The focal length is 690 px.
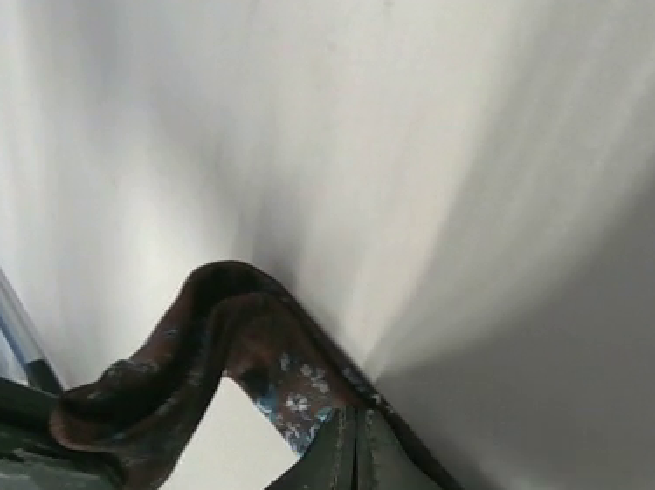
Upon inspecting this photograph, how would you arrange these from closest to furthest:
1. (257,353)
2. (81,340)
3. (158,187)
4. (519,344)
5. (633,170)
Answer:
(633,170), (519,344), (257,353), (158,187), (81,340)

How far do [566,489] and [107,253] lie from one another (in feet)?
0.665

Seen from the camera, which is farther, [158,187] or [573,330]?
[158,187]

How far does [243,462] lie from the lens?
0.697 feet

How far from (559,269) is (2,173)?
1.079 feet

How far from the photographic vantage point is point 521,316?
114 mm

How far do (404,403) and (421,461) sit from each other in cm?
1.4

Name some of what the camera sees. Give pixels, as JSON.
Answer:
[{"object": "tie", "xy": [203, 349]}]

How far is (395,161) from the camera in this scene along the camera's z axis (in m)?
0.128

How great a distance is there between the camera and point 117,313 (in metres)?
0.275

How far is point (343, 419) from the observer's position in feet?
0.399

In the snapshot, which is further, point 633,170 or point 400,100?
point 400,100

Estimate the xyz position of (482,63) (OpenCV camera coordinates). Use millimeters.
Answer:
(25, -28, 108)

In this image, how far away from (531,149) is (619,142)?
0.014 meters

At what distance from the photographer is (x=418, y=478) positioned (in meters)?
0.088

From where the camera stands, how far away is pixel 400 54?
0.121m

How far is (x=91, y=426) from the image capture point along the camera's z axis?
13.3 cm

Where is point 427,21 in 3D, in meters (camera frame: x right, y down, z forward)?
(0.017, -0.037, 0.115)
